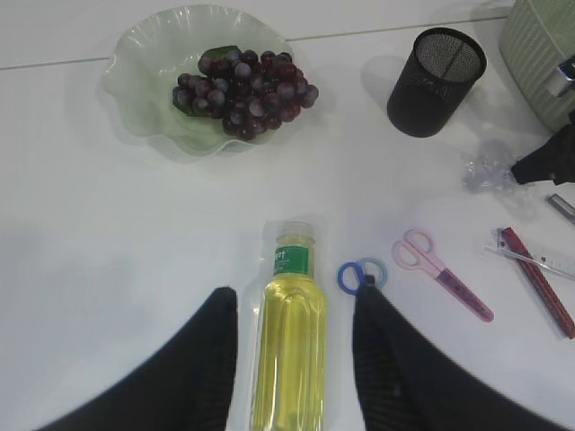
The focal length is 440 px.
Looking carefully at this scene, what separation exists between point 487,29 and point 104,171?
57.9cm

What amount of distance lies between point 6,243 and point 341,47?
1.567 feet

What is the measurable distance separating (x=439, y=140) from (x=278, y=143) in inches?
8.15

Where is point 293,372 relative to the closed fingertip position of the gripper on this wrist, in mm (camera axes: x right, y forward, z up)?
(2, 278, -119)

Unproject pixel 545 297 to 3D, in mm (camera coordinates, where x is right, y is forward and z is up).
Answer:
(275, 476, -104)

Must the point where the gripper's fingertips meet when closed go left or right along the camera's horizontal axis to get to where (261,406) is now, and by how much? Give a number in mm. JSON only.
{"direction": "left", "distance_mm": 25}

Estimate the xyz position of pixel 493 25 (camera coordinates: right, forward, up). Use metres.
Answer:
(0.311, 0.674, 0.264)

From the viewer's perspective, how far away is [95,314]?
17.08 inches

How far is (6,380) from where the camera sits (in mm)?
401

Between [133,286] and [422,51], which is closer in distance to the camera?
[133,286]

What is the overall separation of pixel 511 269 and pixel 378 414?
18.29 inches

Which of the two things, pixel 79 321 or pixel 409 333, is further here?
pixel 79 321

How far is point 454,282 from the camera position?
0.478m

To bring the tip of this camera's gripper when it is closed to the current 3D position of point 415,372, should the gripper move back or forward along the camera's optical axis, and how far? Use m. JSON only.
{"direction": "back", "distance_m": 0.042}

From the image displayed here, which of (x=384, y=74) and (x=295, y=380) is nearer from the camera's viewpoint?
(x=295, y=380)

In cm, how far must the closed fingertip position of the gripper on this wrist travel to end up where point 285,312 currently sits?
29.6

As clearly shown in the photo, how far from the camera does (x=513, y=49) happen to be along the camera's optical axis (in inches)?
24.04

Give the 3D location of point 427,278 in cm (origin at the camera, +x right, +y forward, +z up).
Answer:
(15.1, 48.2, -8.5)

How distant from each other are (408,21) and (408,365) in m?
0.671

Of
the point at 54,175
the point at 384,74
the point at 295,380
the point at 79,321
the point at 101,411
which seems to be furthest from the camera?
the point at 384,74

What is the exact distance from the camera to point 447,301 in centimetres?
47.4

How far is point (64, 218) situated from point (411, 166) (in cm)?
40.1

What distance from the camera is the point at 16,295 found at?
1.425 feet

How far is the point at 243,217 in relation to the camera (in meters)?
0.494

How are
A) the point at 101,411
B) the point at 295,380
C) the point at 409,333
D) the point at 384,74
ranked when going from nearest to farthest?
the point at 101,411 < the point at 409,333 < the point at 295,380 < the point at 384,74

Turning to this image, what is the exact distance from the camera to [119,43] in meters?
0.518

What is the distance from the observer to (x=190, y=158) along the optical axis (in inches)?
20.54
